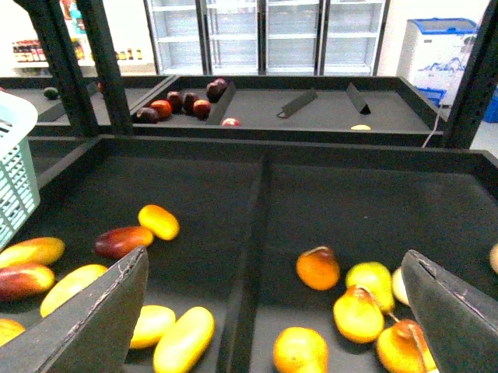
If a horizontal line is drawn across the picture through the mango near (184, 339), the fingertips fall above it.
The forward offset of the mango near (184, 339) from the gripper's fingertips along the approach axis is 20.7 cm.
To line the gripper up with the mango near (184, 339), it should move 10.5 cm to the left and 34.8 cm down.
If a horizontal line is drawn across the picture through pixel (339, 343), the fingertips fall above it.
